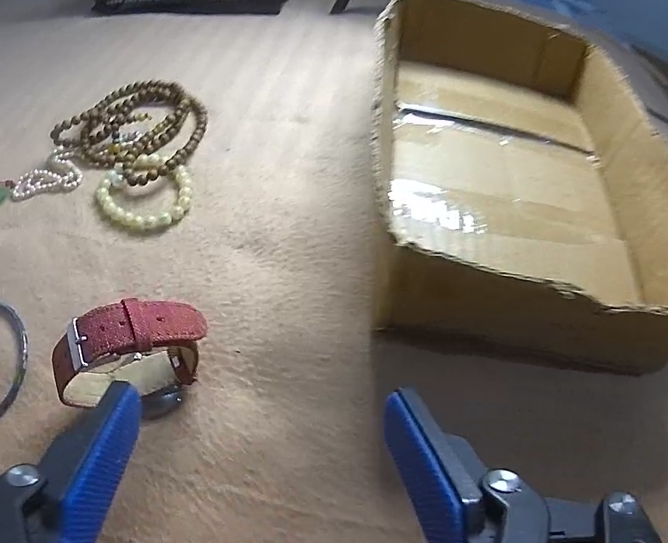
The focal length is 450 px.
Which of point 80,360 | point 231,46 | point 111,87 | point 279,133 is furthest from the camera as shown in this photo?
point 231,46

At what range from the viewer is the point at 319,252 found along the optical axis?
0.729ft

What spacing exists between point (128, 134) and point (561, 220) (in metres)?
0.282

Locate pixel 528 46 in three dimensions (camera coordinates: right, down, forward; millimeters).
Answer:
(165, -178, 306)

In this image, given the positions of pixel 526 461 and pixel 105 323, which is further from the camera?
pixel 526 461

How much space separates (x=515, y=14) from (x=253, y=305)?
11.73 inches

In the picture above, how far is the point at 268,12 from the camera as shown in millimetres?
395

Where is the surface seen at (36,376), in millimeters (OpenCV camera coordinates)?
(-137, 51, 171)

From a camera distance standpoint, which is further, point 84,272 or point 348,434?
point 84,272

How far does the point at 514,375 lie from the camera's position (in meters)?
0.191

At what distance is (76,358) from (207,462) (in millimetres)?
67

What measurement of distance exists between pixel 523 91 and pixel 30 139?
392 mm

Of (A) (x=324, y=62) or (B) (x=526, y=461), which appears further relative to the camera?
(A) (x=324, y=62)

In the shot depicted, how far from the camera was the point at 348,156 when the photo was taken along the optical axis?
26.5cm

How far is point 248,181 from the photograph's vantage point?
0.248 m

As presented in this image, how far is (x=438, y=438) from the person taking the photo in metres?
0.091

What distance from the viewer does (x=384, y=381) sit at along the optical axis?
0.186 meters

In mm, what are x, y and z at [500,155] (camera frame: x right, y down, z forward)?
(111, -73, 271)

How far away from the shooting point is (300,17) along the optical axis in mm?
392

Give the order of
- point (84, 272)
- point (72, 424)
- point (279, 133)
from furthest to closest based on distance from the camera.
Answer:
point (279, 133) → point (84, 272) → point (72, 424)

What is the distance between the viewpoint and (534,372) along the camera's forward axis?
19.3cm

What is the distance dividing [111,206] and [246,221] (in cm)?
7.9

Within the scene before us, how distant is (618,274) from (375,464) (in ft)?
0.571
